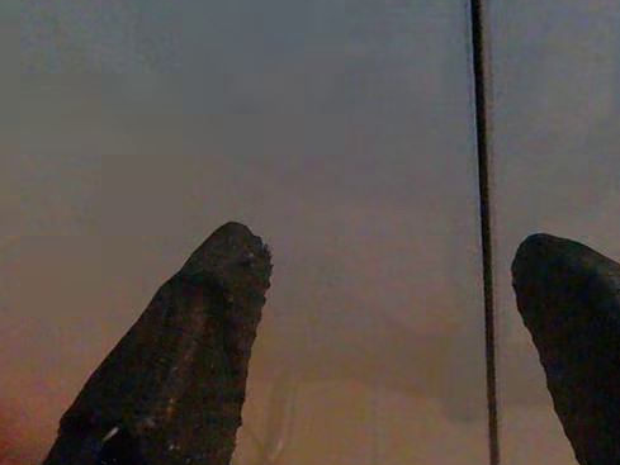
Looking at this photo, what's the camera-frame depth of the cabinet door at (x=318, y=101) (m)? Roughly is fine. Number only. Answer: 0.14
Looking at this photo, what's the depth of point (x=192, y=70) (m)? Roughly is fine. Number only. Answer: 0.14
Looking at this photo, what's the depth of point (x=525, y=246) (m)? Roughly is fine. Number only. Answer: 0.10
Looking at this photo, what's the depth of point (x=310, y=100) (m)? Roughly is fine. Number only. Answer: 0.14
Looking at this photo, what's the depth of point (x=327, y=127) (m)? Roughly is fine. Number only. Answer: 0.15
